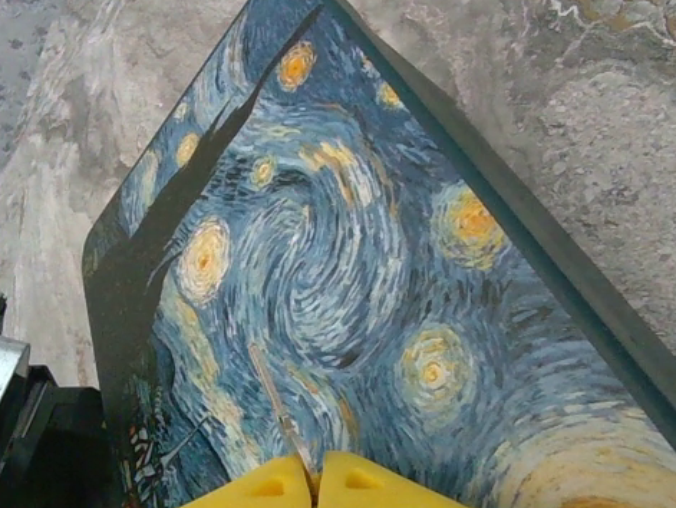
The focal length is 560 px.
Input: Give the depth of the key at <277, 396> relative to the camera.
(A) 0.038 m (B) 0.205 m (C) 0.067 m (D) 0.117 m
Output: D
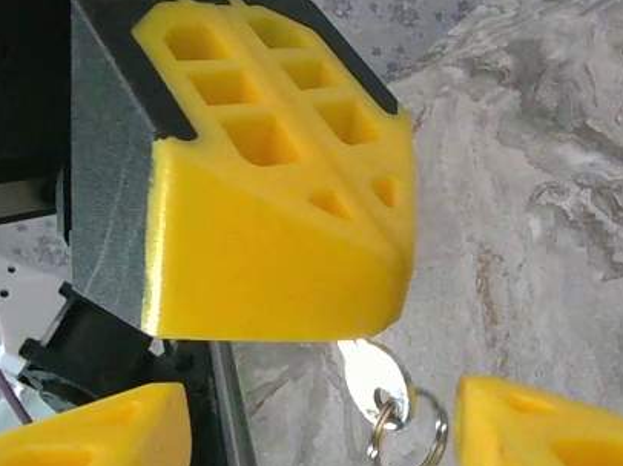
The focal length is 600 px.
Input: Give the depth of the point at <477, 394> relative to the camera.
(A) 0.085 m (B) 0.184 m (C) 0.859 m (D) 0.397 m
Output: A
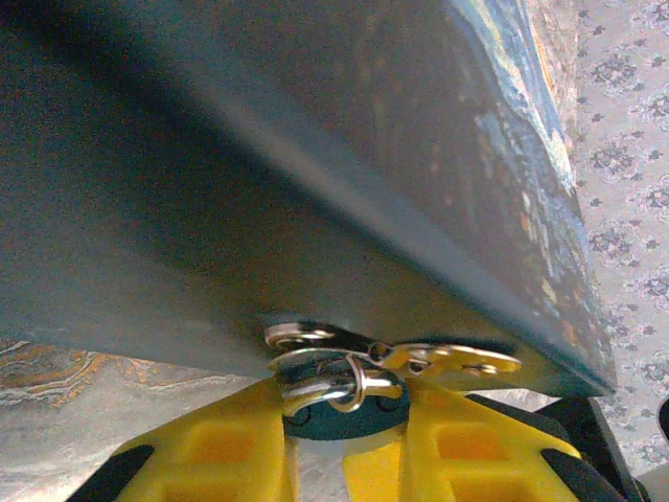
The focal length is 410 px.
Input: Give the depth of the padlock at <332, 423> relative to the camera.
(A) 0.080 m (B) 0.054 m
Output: A
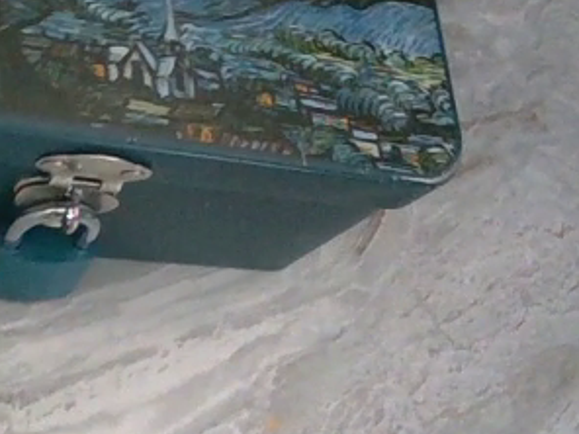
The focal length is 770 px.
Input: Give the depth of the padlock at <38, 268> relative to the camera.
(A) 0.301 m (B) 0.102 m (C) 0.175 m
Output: C
